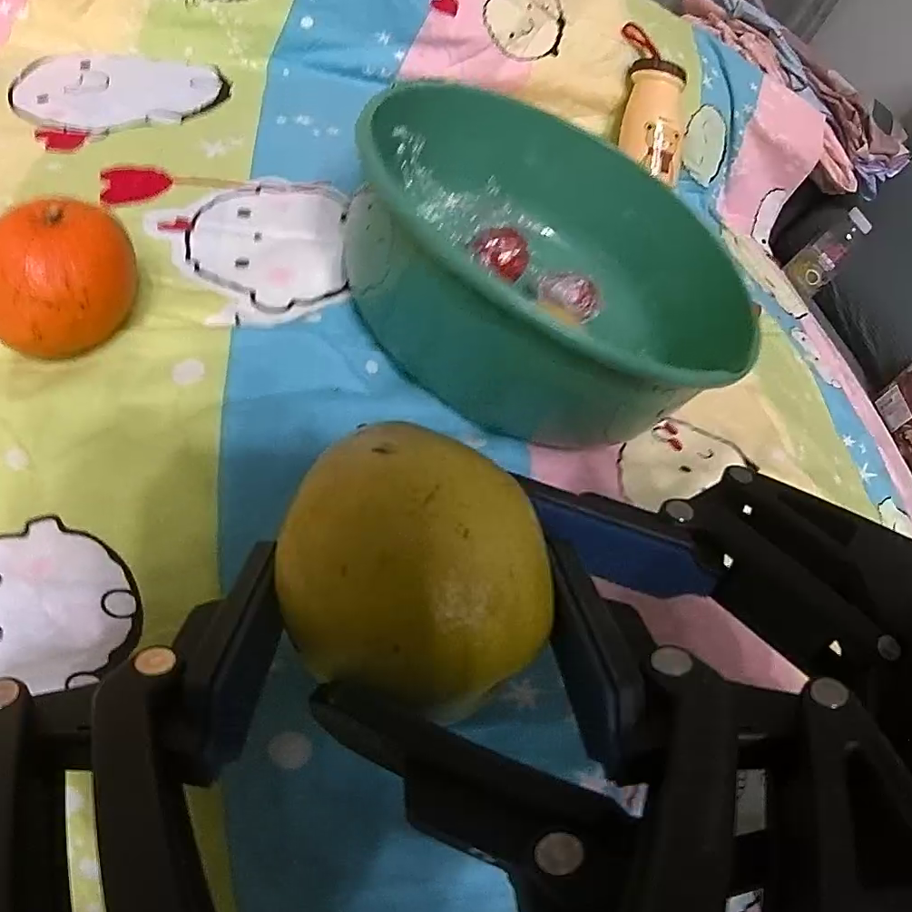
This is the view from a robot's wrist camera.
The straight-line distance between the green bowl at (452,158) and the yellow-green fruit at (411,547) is 26.0 cm.
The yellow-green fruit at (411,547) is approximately 5.1 cm in width.
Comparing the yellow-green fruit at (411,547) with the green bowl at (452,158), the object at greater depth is the green bowl.
